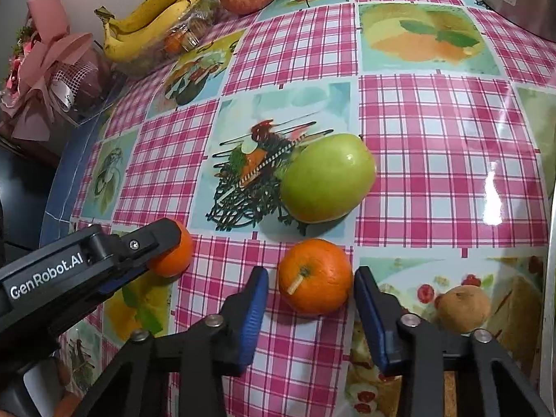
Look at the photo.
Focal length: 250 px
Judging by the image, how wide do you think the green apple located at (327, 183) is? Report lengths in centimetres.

5.0 centimetres.

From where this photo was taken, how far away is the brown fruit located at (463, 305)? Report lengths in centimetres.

9.2 centimetres.

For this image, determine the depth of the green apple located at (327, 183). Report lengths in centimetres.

11.3 centimetres.

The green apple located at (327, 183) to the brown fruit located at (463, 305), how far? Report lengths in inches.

3.3 inches.

